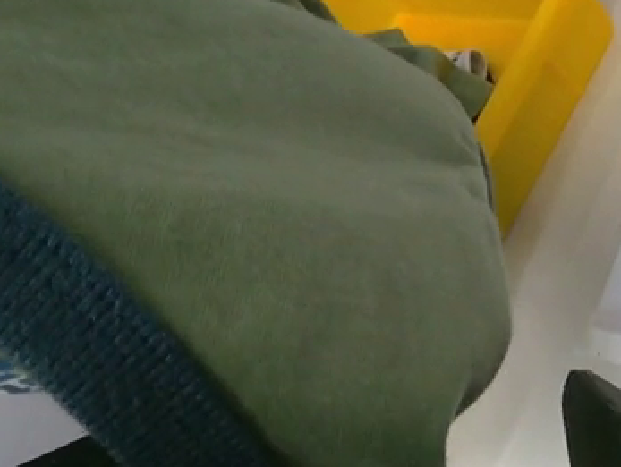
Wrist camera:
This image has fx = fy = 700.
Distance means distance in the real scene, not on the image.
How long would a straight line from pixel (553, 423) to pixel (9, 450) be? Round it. ~51 cm.
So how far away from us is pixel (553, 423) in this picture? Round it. ~31 cm.
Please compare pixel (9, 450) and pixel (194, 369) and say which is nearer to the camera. Pixel (194, 369).
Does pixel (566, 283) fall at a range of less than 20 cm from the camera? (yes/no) No.
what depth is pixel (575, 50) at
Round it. ~37 cm.
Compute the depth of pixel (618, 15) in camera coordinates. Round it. ~39 cm.
